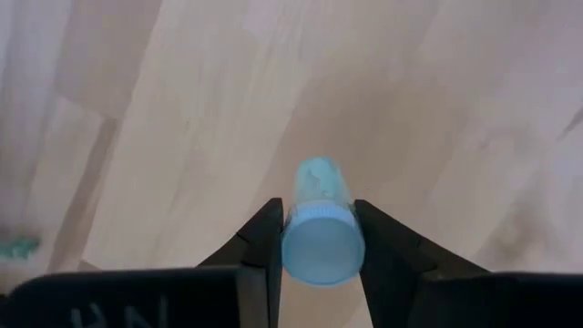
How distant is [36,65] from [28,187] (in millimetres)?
83

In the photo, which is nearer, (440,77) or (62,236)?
(440,77)

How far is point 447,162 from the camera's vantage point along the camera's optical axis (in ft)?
0.569

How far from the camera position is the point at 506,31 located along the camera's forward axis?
15.6 cm

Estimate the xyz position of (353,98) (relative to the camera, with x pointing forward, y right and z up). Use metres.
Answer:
(0.170, 0.034, 0.039)

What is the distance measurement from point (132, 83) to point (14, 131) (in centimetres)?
9.2

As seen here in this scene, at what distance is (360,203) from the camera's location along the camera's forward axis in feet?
0.347

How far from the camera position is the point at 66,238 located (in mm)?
208

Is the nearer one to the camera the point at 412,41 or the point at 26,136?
the point at 412,41

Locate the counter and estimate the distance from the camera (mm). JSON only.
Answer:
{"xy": [182, 108], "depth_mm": 180}

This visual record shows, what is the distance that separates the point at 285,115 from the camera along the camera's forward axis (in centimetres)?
17.6

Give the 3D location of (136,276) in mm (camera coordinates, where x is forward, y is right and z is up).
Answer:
(35, -19, -13)

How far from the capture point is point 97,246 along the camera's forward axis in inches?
8.16

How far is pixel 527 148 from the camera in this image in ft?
0.551

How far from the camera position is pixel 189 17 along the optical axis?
6.61 inches

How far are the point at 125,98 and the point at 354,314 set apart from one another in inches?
8.12

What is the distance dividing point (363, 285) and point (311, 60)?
12.3cm

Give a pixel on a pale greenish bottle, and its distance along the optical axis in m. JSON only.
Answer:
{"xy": [318, 223], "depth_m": 0.085}
